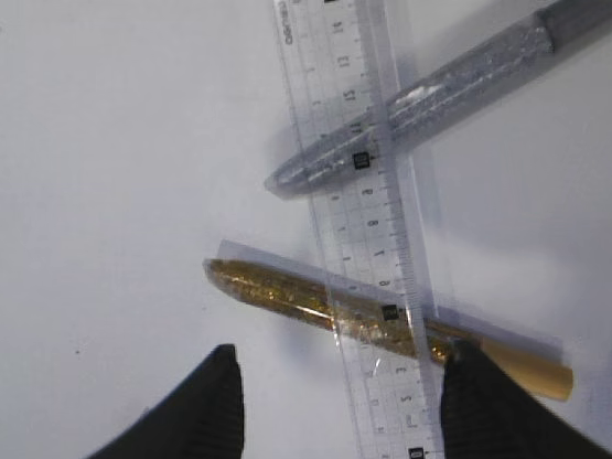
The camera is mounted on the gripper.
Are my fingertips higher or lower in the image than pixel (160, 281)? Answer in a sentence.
In the image, the fingertips appear lower than pixel (160, 281).

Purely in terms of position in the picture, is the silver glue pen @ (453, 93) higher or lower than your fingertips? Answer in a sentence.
In the picture, the silver glue pen @ (453, 93) appears higher than the fingertips.

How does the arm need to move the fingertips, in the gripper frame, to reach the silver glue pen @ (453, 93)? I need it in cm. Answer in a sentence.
Travel 3.7 centimeters right, 4.6 centimeters up and 7.2 centimeters forward.

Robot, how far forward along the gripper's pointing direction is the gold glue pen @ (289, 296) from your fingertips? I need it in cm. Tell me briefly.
Still 6.3 centimeters.

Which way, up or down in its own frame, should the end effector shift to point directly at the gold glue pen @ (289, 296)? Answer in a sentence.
In the gripper's own frame, pointing straight at the gold glue pen @ (289, 296) requires the gripper to move down.

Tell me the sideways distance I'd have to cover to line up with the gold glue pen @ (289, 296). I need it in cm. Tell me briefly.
1.6 centimeters left, roughly.

